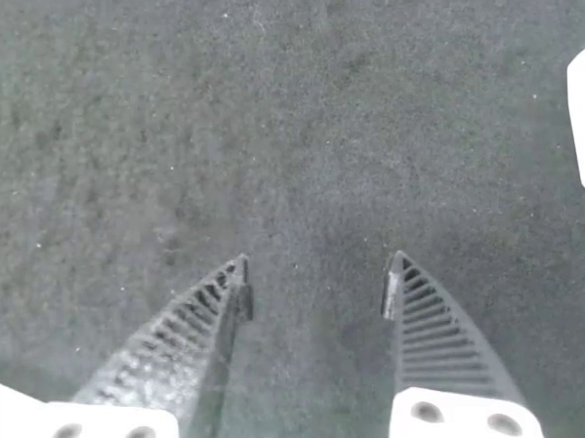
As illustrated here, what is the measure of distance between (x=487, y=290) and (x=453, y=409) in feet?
0.265

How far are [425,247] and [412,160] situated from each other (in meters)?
0.031

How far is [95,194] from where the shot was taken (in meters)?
0.170

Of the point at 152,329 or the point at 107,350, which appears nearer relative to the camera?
the point at 152,329

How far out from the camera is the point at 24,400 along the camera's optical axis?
0.517 feet

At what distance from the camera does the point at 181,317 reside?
103 millimetres

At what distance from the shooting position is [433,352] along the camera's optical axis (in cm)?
9.3

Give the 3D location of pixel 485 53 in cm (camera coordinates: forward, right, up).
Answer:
(16.4, 7.1, 6.1)

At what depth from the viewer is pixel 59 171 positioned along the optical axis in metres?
0.174

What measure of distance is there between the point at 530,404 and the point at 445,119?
0.098 m

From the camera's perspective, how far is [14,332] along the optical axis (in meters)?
0.164

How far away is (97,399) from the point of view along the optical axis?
0.264 ft

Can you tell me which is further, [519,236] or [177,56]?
[177,56]

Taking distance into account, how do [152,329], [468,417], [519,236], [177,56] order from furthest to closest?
[177,56] > [519,236] > [152,329] > [468,417]

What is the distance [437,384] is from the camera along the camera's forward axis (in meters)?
0.086

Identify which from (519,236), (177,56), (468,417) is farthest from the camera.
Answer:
(177,56)

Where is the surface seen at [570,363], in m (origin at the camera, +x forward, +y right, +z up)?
(0.141, 0.088, -0.046)

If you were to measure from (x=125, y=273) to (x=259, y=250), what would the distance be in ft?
0.164

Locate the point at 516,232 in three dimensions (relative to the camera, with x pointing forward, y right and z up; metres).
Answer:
(0.151, 0.076, -0.005)

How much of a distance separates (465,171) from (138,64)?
0.436 ft

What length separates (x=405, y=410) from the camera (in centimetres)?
7.7

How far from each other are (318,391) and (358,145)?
0.087 metres
